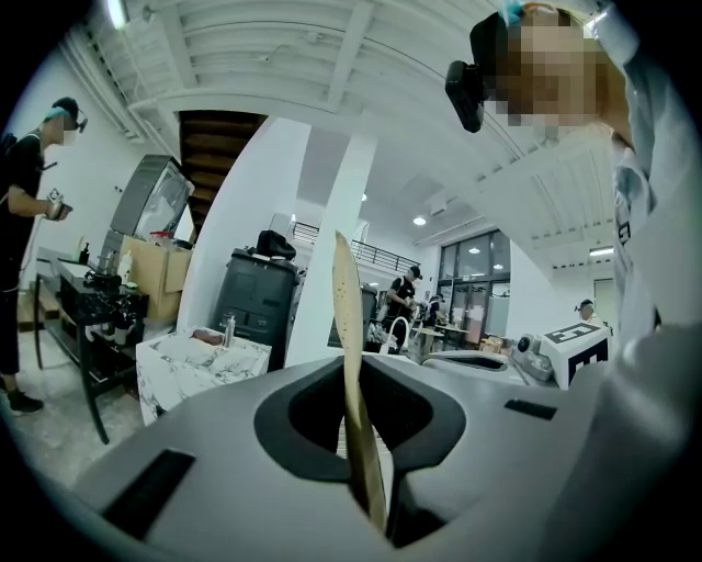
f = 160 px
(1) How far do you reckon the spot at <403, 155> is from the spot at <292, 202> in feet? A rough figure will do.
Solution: 9 feet
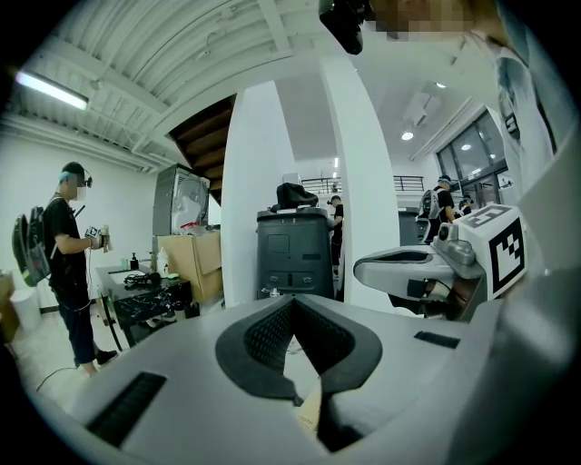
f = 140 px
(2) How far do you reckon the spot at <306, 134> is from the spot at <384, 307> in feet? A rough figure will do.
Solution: 17 feet
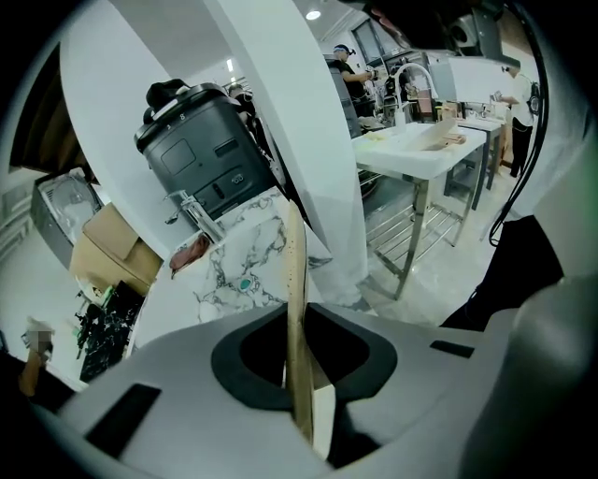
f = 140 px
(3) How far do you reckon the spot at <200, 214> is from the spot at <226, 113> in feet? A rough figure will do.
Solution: 2 feet
